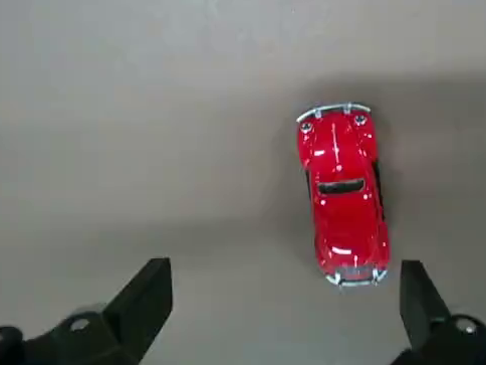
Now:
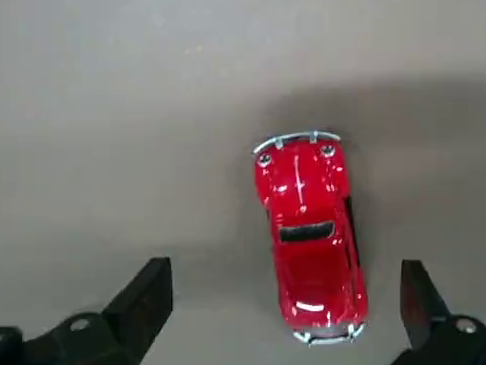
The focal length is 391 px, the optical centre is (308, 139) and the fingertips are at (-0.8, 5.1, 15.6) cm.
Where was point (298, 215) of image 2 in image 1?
[334, 173]
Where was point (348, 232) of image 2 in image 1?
[376, 192]
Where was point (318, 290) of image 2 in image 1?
[349, 236]
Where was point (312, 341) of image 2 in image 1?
[342, 283]
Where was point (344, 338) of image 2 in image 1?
[369, 282]
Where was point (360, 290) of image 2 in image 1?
[385, 240]
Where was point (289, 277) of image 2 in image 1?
[325, 224]
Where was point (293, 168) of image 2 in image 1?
[331, 134]
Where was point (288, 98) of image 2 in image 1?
[324, 83]
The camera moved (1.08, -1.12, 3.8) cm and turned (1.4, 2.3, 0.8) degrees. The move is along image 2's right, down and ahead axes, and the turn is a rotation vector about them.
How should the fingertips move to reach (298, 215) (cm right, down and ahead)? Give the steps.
In image 1: (334, 173)
Lens distortion: small
Without the rotation = (334, 173) rotated by (-1.4, -2.3, -0.8) degrees = (319, 182)
Disparity in y = 182 - 215 = -33 px
Pixels from centre = 182 - 139 = 43 px
Depth = (focal length · move down - pixels from centre · move ahead) / disparity = (391 · (-1.12) - 43 · 3.8) / (-33) = (-437.92 - 163.4) / (-33) = -601.32 / (-33) = 18.2 cm
Right of the camera = (x - centre x) · depth / focal length = (298 - 308) · 18.2 / 391 = -0.5 cm
Down from the camera = (y - centre y) · depth / focal length = (215 - 139) · 18.2 / 391 = 3.5 cm
From the fingertips = (right, down, depth) - fingertips = (-0.5, 3.5, 18.2) - (-0.8, 5.1, 15.6) = (0.3, -1.6, 2.6) cm
Is that point where the fingertips would close? no
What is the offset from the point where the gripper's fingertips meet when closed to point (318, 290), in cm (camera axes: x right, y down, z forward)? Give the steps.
In image 1: (349, 236)
Lens distortion: small
Without the rotation = (349, 236) rotated by (-1.4, -2.3, -0.8) degrees = (335, 245)
Disparity in y = 245 - 290 = -45 px
Pixels from centre = 245 - 139 = 106 px
Depth = (focal length · move down - pixels from centre · move ahead) / disparity = (391 · (-1.12) - 106 · 3.8) / (-45) = (-437.92 - 402.8) / (-45) = -840.72 / (-45) = 18.7 cm
Right of the camera = (x - centre x) · depth / focal length = (318 - 308) · 18.7 / 391 = 0.5 cm
Down from the camera = (y - centre y) · depth / focal length = (290 - 139) · 18.7 / 391 = 7.2 cm
From the fingertips = (right, down, depth) - fingertips = (0.5, 7.2, 18.7) - (-0.8, 5.1, 15.6) = (1.3, 2.1, 3.1) cm
Is that point where the fingertips would close? no
